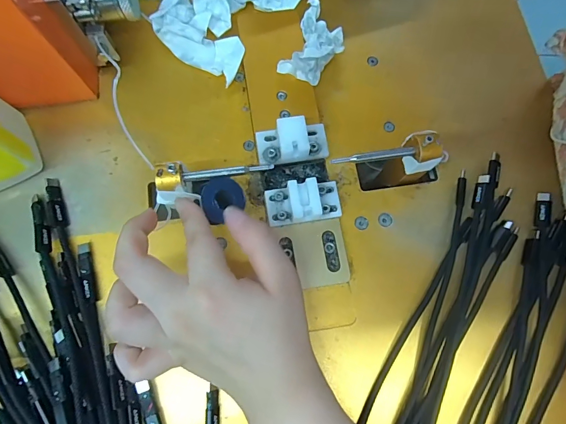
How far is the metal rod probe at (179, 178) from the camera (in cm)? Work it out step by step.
Edges: (155, 169), (273, 169)
Physical span ≈ 7.3 cm
Apparent span = 273 - 155 = 118 px
Focal length ≈ 360 px
Depth = focal length · physical span / apparent span = 360 · 7.3 / 118 = 22.3 cm
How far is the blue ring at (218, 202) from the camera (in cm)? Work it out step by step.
Edges: (222, 176), (222, 224)
Physical span ≈ 3.0 cm
Apparent span = 224 - 176 = 48 px
Depth = focal length · physical span / apparent span = 360 · 3.0 / 48 = 22.5 cm
